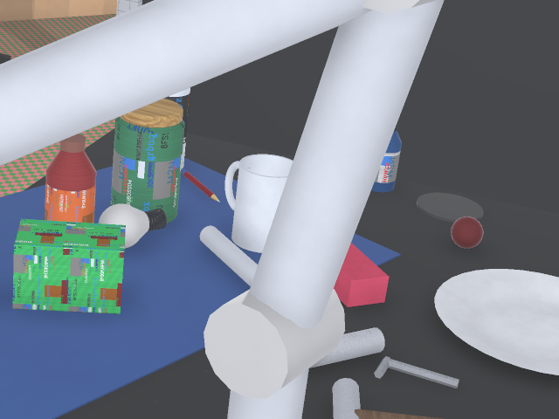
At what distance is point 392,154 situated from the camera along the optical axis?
160.1 cm

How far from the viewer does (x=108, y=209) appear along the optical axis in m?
1.335

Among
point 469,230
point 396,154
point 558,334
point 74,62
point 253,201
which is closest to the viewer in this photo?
point 74,62

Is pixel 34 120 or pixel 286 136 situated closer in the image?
pixel 34 120

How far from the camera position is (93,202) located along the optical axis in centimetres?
131.9

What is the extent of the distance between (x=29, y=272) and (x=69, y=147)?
0.178 metres

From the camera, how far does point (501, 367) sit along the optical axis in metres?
1.201

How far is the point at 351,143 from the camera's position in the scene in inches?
30.51

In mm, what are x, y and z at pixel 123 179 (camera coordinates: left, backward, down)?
(197, -1388, -38)

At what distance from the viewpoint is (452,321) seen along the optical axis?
4.118 feet

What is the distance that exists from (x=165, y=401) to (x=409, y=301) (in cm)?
37.2

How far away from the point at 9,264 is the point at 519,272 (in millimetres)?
627

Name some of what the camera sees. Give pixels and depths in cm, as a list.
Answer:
- box (68, 266): 117.6 cm
- bottle (71, 183): 128.6 cm

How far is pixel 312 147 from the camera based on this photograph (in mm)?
790

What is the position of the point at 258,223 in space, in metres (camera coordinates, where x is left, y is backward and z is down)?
(0.027, -1.371, 0.017)

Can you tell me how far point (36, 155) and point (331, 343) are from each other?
260.6cm

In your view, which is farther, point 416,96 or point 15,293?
point 416,96

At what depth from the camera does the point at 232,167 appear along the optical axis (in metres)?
1.424
